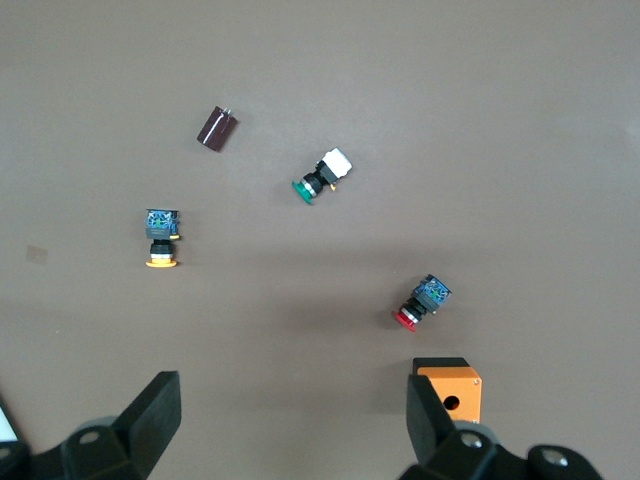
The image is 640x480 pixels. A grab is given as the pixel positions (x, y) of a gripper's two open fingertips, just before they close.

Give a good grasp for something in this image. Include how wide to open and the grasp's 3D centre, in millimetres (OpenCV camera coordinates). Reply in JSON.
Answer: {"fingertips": [[152, 249], [181, 198]], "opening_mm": 84, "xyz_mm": [-215, -24, 534]}

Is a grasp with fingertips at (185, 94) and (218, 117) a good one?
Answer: No

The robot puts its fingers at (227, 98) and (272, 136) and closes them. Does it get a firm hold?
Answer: No

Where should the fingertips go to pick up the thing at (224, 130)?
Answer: [[202, 119], [235, 140]]

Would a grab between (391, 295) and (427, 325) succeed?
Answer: Yes

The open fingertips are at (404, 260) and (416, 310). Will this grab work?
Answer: No

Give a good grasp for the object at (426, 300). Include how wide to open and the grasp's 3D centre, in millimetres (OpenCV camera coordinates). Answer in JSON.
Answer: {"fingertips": [[392, 317], [447, 284]], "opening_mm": 90, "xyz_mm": [138, 84, 546]}

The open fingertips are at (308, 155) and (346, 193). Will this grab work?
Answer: Yes

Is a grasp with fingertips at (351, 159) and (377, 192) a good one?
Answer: No

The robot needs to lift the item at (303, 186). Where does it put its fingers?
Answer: [[309, 160], [338, 195]]

